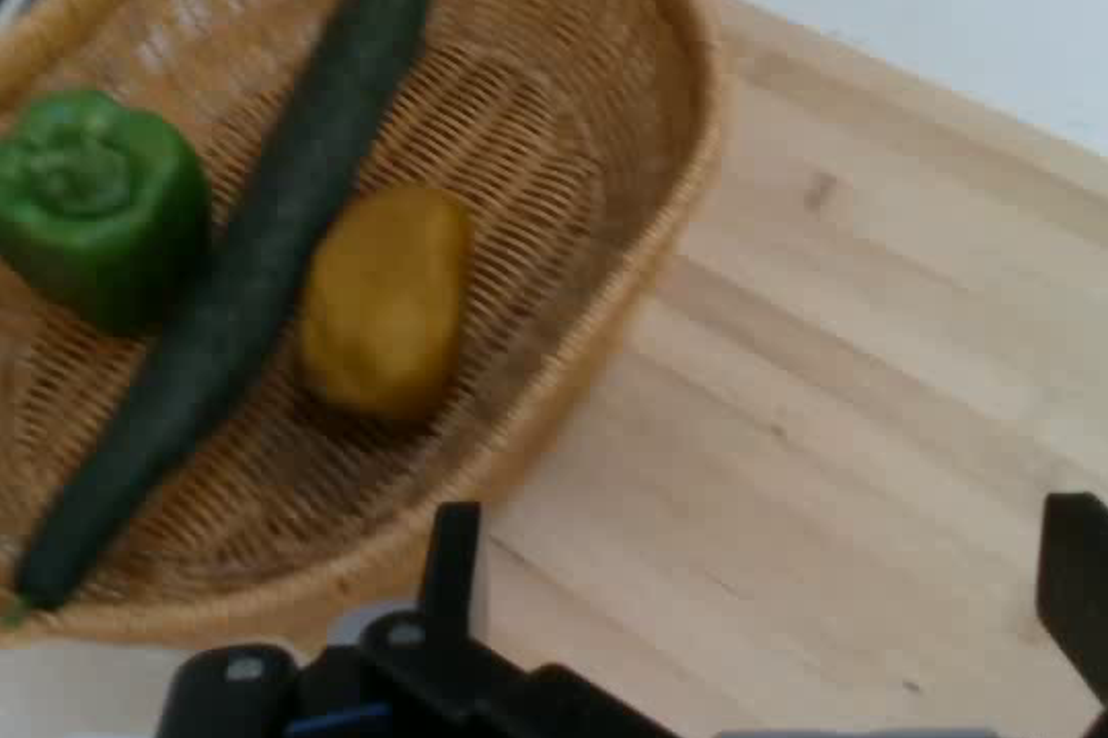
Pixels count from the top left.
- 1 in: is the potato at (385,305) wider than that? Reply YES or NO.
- YES
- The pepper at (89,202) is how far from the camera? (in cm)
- ~42.6 cm
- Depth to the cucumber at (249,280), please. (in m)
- ~0.425 m
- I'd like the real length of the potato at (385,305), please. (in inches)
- ~3.4 in
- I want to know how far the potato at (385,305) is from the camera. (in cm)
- ~41.8 cm
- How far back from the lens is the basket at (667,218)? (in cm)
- ~40.7 cm
